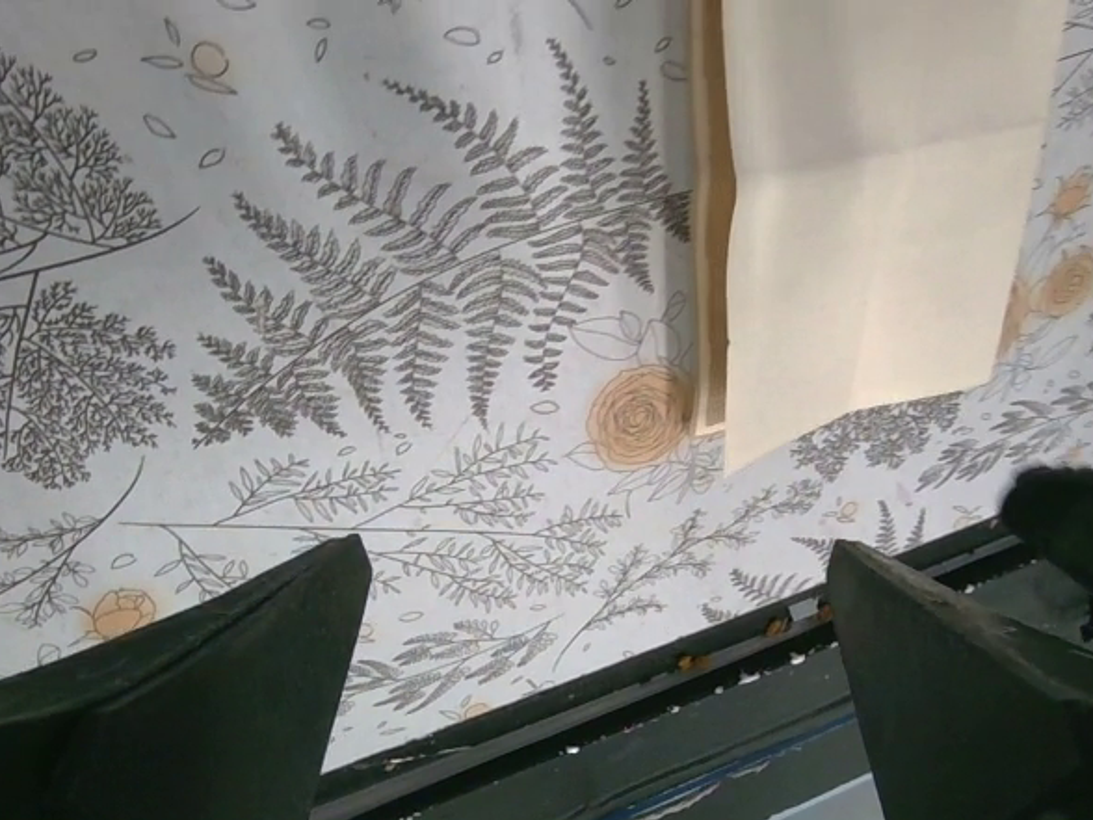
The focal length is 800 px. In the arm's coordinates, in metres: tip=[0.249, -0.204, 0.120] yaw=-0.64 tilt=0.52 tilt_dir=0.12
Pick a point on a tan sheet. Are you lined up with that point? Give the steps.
Tan sheet: at (887, 92)
Where the gripper would land: (455, 345)
Error right in the image ≈ 0.140 m
Error up in the image ≈ 0.065 m
Image right, in the arm's axes = (cos(yaw), sin(yaw)) = (cos(-0.64), sin(-0.64)) = (0.802, -0.597)
Image up, in the arm's axes = (-sin(yaw), cos(yaw)) = (0.597, 0.802)
Move = error right × image right + error up × image up = 0.140 × (0.802, -0.597) + 0.065 × (0.597, 0.802) = (0.151, -0.031) m
Goal = tip + move = (0.249, -0.204) + (0.151, -0.031) = (0.400, -0.235) m
Distance to move = √(0.151² + (-0.031)²) = 0.154 m
Lined up (within 0.02 m)? 0.154 ≥ 0.02, so no
